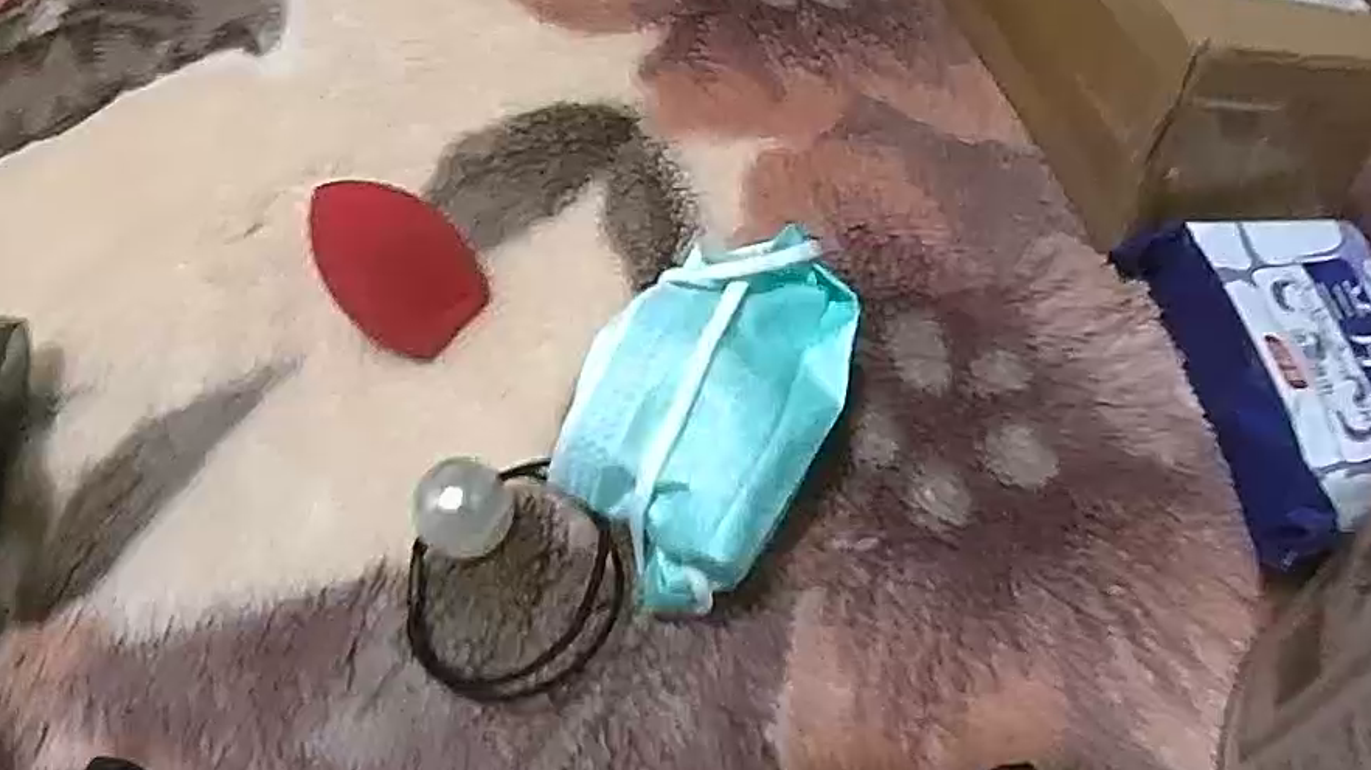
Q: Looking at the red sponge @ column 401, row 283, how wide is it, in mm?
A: Something like 39 mm.
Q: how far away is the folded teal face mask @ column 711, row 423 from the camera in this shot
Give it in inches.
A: The depth is 6.7 in.
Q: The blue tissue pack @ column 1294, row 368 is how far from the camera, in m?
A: Roughly 0.173 m from the viewpoint.
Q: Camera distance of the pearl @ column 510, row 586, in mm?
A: I'd say 217 mm.
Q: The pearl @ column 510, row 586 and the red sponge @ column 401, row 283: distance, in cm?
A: I'd say 8.9 cm.
